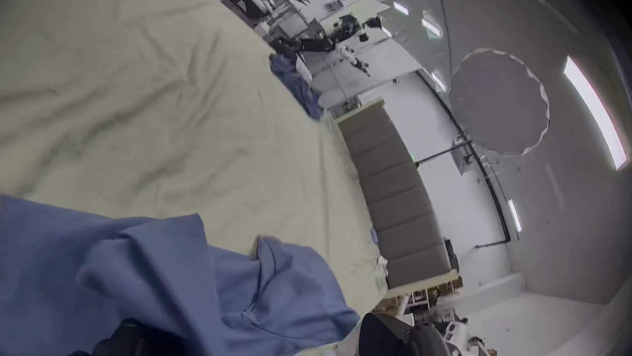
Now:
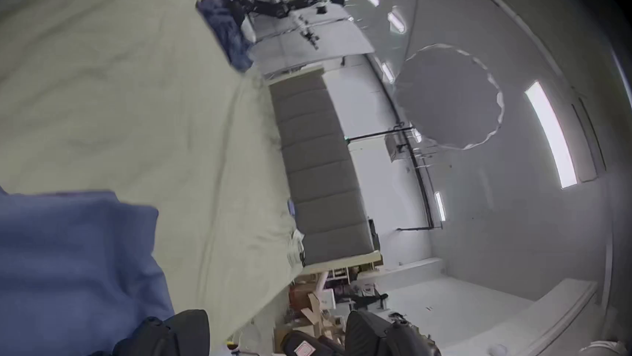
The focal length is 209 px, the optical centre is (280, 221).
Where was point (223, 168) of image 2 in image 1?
[326, 211]
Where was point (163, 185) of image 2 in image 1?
[299, 229]
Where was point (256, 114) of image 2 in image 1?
[336, 156]
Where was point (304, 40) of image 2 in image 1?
[355, 69]
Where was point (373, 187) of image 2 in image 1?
[446, 205]
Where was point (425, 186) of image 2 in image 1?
[497, 195]
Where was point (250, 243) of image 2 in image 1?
[348, 269]
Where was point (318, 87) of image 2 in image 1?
[382, 119]
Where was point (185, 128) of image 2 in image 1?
[301, 185]
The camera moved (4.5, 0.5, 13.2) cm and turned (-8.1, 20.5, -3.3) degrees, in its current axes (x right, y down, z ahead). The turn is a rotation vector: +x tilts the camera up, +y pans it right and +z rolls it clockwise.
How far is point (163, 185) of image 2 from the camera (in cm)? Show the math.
In image 1: (299, 229)
Lens distortion: too large to triangulate
Estimated depth ≈ 23.1 cm
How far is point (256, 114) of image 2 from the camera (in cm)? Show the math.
In image 1: (336, 156)
Lens distortion: too large to triangulate
Estimated depth ≈ 73.4 cm
